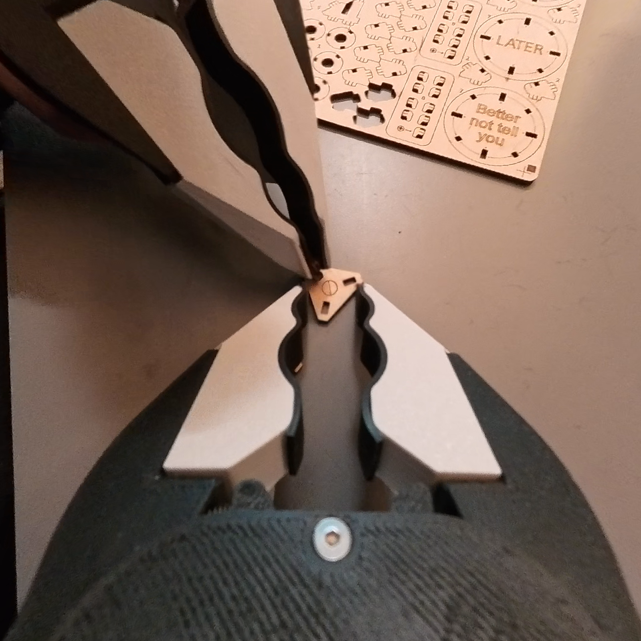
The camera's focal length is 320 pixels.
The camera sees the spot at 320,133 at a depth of 180 millimetres.
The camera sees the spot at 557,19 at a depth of 186 millimetres.
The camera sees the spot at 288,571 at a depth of 47 millimetres.
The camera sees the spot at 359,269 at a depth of 158 millimetres.
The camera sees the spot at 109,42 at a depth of 83 millimetres.
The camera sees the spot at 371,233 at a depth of 162 millimetres.
